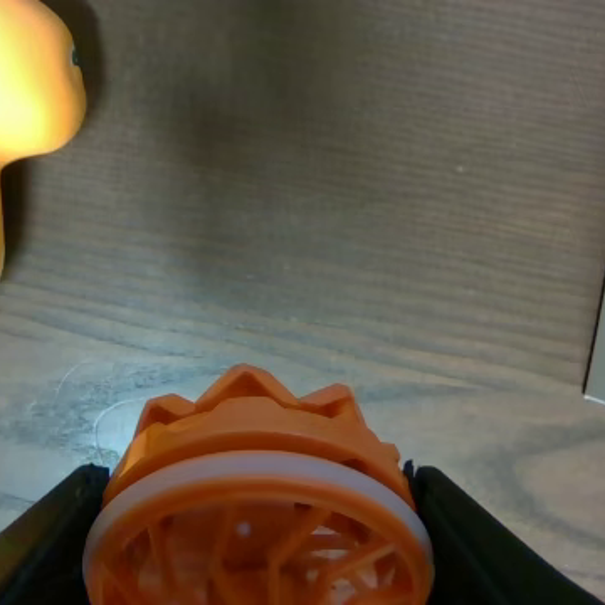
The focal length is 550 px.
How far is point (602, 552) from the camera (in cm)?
26.5
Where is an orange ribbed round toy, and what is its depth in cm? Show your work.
Location: (256, 515)
Opposite edges: (110, 485), (407, 485)
Span in pixels = 407 - 110 = 297 px
Real span ≈ 4.1 cm
Depth = focal length · real span / span in pixels = 550 · 4.1 / 297 = 7.6 cm
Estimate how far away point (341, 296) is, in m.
0.244
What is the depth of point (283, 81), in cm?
23.5
